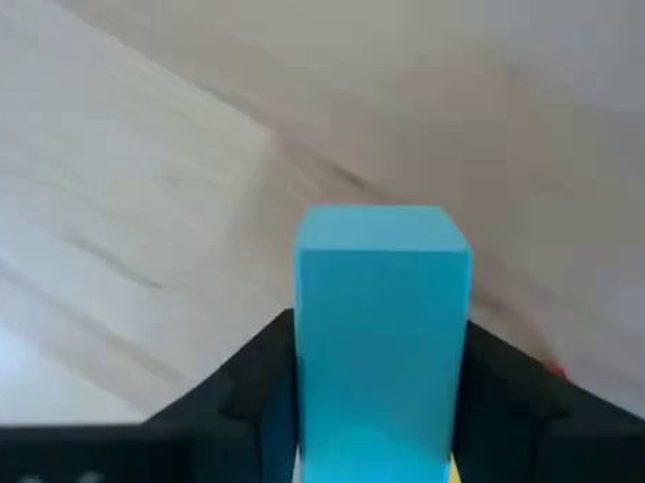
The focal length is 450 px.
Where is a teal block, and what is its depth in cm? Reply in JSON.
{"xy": [382, 256], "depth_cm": 7.6}
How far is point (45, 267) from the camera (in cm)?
17.3
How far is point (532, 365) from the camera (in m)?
0.073
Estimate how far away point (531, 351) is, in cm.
14.7
